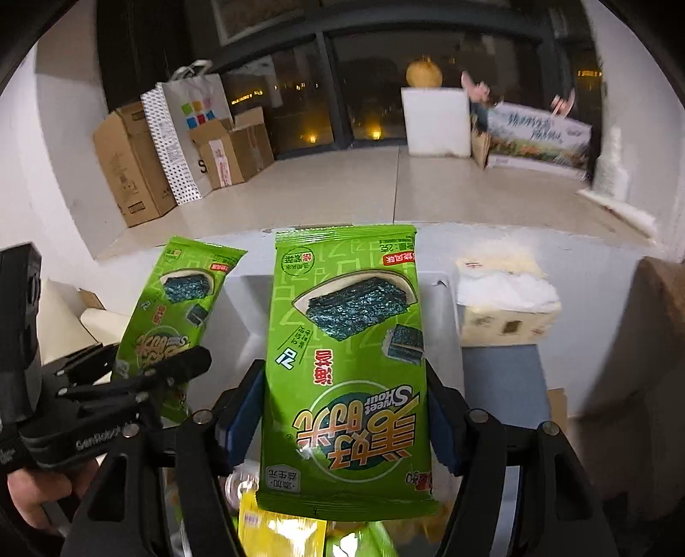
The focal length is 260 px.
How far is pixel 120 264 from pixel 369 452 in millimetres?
775

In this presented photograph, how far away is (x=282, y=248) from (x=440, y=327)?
21.1cm

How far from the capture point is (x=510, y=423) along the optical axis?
8.81 inches

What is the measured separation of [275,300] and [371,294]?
1.78 inches

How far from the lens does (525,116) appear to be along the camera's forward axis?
1.180ft

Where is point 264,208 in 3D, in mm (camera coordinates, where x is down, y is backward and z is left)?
(-162, -458, 135)

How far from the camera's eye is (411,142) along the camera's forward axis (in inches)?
21.80

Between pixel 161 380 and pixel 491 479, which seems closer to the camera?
pixel 491 479

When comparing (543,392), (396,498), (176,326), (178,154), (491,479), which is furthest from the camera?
(178,154)

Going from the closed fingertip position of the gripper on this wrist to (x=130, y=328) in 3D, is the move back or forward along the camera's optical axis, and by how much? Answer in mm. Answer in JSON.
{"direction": "forward", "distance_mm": 29}

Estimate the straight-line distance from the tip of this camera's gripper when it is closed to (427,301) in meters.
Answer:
0.178

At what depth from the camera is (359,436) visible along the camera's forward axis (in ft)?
0.306

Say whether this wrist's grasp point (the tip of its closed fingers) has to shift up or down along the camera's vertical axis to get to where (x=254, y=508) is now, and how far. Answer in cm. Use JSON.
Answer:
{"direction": "down", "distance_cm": 16.1}

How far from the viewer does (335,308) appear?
11.9 cm

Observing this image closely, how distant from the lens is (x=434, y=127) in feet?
1.660

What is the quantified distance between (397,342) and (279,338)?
5.1cm

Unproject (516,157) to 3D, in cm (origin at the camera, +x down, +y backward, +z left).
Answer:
(-31.7, -43.7, -40.9)

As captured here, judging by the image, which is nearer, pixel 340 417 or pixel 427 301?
pixel 340 417

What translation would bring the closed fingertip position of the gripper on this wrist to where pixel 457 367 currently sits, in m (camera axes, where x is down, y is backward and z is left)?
(0.016, -0.048, -0.088)

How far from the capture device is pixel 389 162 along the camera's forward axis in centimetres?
56.1

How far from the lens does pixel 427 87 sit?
462 millimetres

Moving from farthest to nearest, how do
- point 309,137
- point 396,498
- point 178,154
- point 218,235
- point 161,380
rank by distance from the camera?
point 309,137, point 178,154, point 218,235, point 161,380, point 396,498

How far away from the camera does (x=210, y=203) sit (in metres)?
0.587

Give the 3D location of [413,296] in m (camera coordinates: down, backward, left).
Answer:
(0.000, -0.113, -0.034)

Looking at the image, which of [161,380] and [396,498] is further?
[161,380]

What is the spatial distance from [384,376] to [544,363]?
548mm

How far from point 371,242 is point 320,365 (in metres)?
0.065
